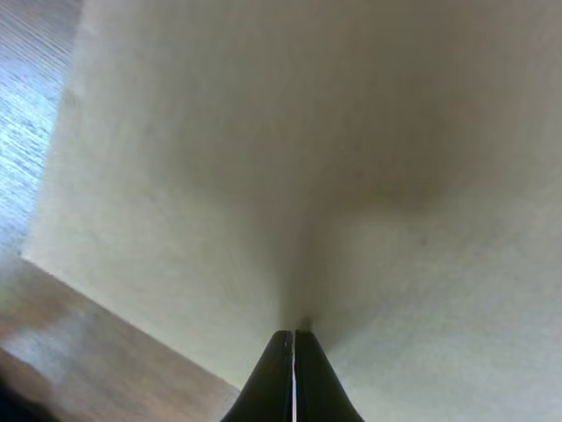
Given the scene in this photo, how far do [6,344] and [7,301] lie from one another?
3.8 cm

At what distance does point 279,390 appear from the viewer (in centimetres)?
6.5

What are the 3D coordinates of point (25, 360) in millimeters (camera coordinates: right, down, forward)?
(-188, 110, 284)

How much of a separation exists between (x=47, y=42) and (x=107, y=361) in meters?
0.202

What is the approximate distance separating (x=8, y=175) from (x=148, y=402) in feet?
0.573

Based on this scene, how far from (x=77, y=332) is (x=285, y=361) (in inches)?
9.39

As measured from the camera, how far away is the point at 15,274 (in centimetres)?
26.1

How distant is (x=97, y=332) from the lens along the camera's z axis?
25.8 cm

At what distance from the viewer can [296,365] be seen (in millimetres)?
75

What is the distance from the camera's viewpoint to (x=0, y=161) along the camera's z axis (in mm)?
235

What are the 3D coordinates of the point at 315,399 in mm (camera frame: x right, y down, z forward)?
(6, 31, 61)

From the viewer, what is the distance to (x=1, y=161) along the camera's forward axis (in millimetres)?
235

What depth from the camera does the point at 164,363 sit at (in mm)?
252

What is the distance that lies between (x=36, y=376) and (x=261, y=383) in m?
0.298

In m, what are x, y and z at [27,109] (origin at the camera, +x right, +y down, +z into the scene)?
(-0.144, -0.058, 0.220)

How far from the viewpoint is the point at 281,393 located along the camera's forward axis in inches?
2.54

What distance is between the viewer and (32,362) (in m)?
0.283
